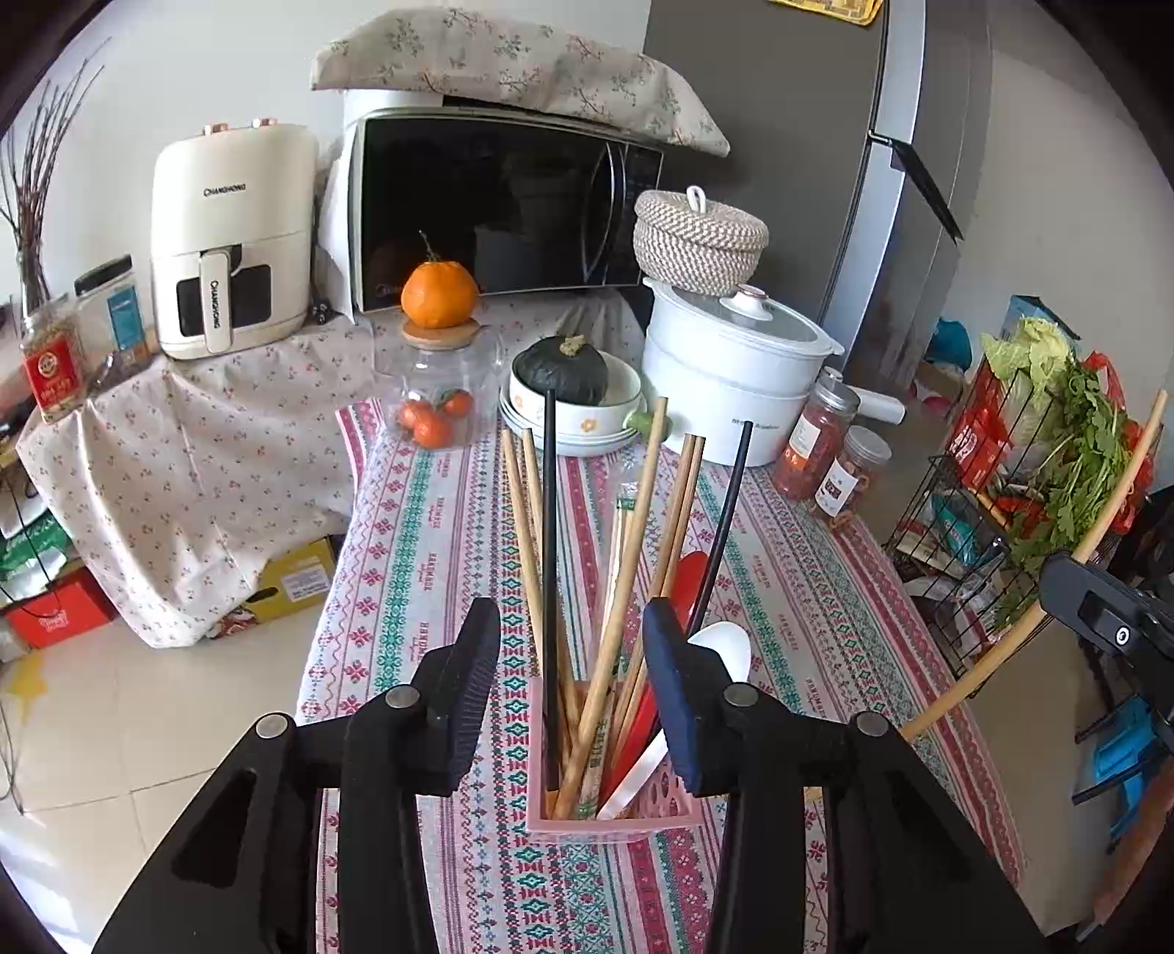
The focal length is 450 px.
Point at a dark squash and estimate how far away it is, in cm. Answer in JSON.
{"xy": [564, 365], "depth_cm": 46.6}
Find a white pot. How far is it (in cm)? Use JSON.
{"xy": [711, 409], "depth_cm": 48.4}
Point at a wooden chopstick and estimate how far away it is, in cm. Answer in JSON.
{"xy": [613, 630], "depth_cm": 19.1}
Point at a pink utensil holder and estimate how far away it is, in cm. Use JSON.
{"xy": [666, 806], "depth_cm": 18.4}
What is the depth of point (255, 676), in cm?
52.8
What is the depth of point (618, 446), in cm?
51.3
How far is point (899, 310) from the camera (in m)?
0.686
